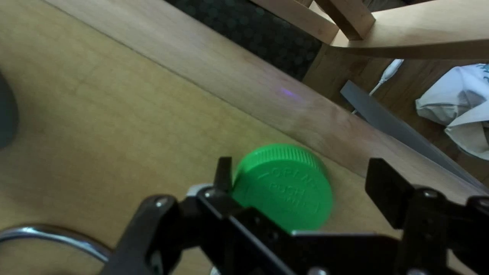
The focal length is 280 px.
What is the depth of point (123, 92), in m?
0.16
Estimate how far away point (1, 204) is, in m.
0.19
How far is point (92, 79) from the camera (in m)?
0.15
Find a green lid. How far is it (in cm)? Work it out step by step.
Position in the image: (284, 191)
Endpoints: (242, 159), (331, 209)
Apparent size = sqrt((331 - 242)^2 + (209 - 159)^2) = 102 px
Actual size: about 6.0 cm
Distance = focal length * actual size / apparent size = 280 * 6.0 / 102 = 16.5 cm
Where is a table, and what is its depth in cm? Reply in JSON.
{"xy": [125, 110], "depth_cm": 16.1}
